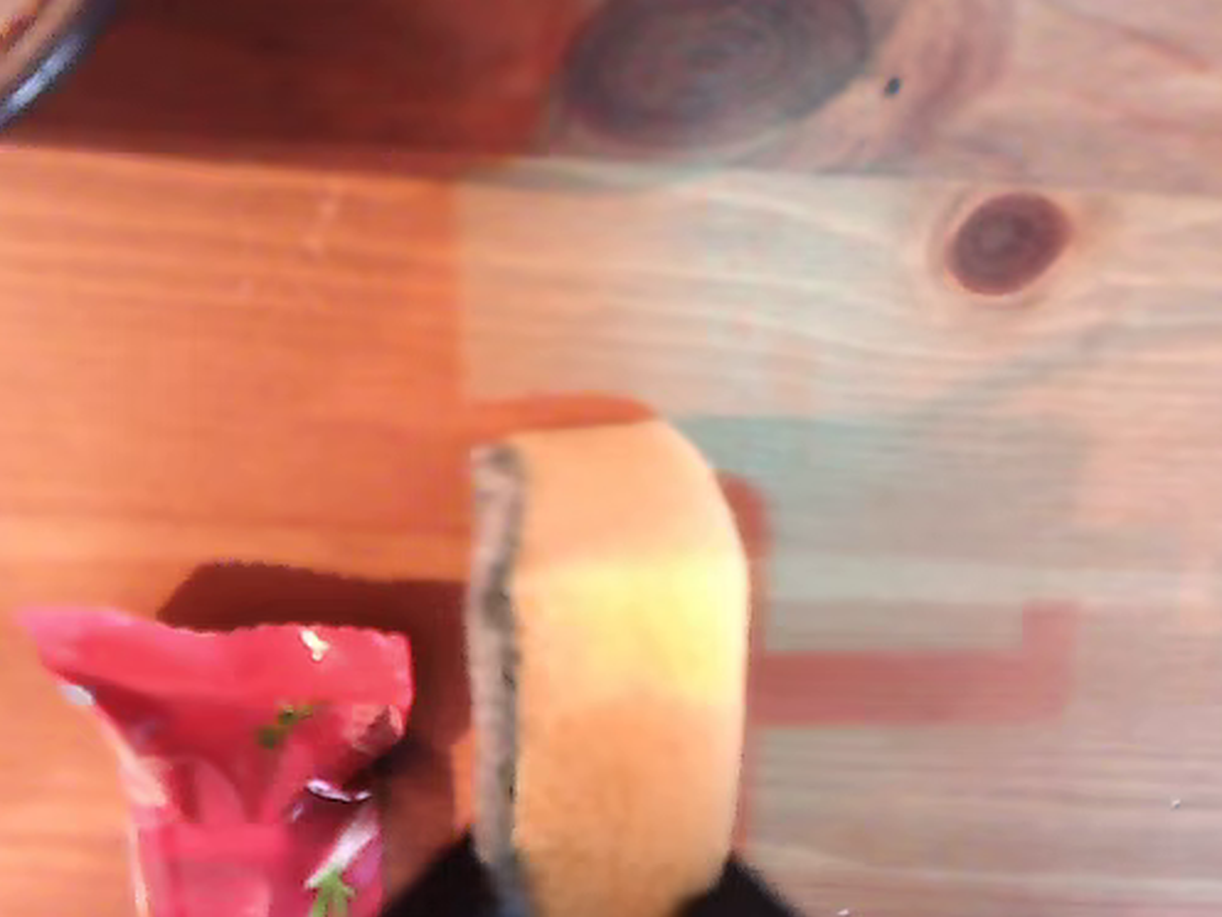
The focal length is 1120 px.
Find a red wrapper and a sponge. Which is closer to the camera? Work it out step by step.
Red wrapper: at (245, 733), depth ≈ 14.0 cm
Sponge: at (607, 600), depth ≈ 10.0 cm
Compare the depths: 10.0 < 14.0
Closer: sponge
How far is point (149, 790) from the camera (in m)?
0.141
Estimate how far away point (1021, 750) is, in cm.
16.1
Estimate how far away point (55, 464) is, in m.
0.146
